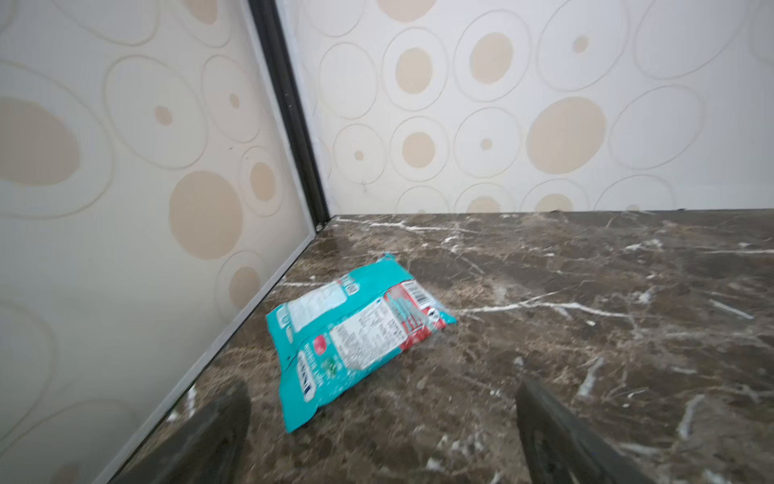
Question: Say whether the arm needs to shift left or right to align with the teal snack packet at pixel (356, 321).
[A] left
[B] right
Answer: A

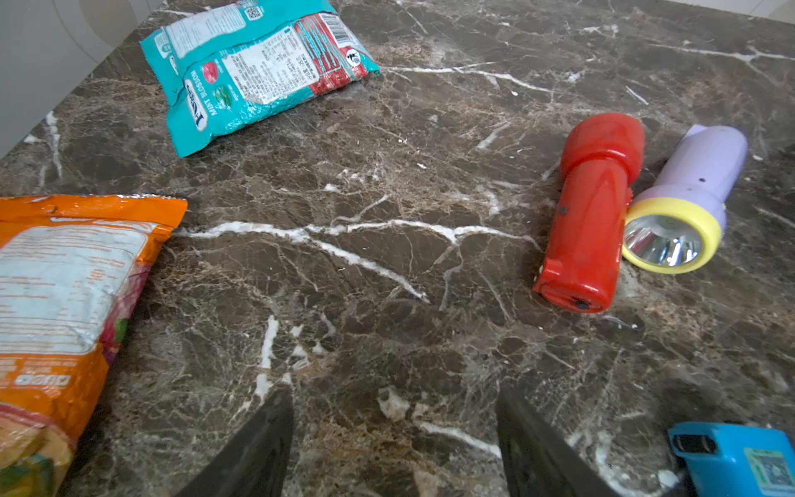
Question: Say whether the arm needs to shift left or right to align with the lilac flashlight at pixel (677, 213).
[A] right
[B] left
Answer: A

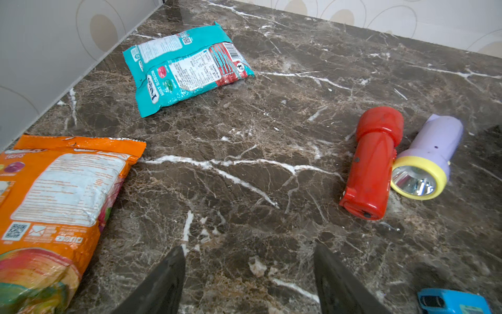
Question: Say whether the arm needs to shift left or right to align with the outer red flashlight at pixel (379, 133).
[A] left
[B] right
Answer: B

